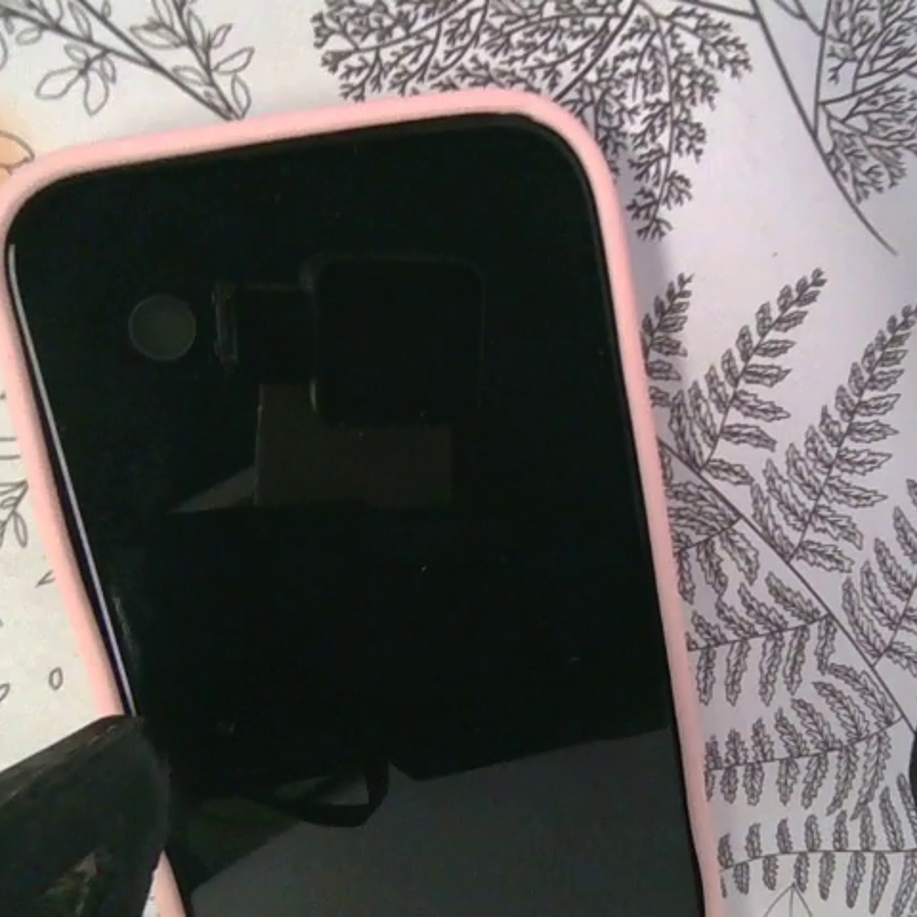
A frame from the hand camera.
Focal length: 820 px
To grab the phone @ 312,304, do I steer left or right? Left
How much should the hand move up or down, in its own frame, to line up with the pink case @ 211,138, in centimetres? Up 6.5 cm
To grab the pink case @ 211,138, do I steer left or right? Left
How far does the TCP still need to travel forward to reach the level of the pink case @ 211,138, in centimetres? 2.8 cm
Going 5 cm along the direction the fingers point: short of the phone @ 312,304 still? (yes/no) No
